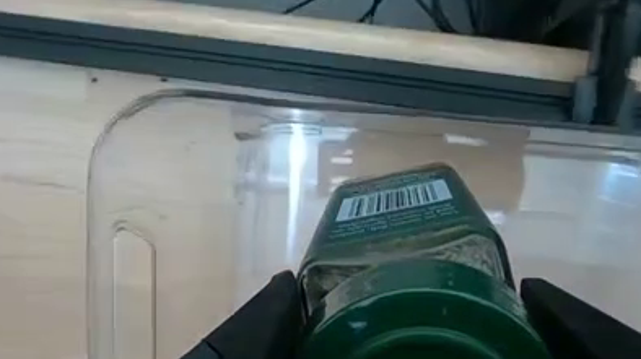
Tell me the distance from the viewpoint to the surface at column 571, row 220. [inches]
Estimated at 9.6 in.
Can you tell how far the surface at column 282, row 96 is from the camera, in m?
Somewhere near 0.249 m.
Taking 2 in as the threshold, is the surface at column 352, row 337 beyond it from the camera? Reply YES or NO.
YES.
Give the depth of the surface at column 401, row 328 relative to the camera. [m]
Maybe 0.073 m.
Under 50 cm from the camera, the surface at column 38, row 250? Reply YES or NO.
YES.
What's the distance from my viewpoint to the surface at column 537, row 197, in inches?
It's roughly 9.7 in from the lens.
